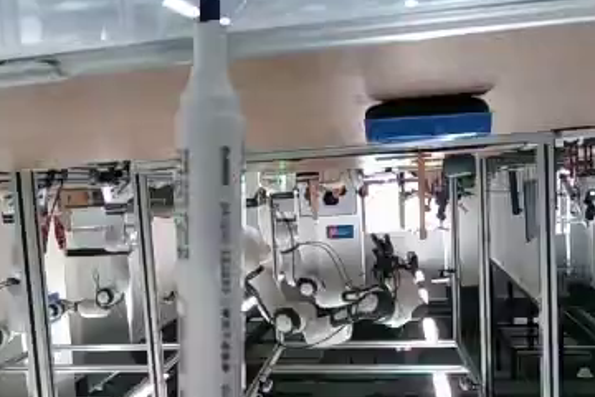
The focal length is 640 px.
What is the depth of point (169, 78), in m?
0.347
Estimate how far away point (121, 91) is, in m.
0.381
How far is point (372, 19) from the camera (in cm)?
21.3
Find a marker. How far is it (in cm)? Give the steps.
Position in the image: (207, 118)
Endpoints: (179, 296), (242, 296)
Span in pixels = 242 − 179 = 63 px
Physical span ≈ 1.3 cm
Distance from the camera = focal length × physical span ÷ span in pixels = 640 × 1.3 ÷ 63 = 13.2 cm
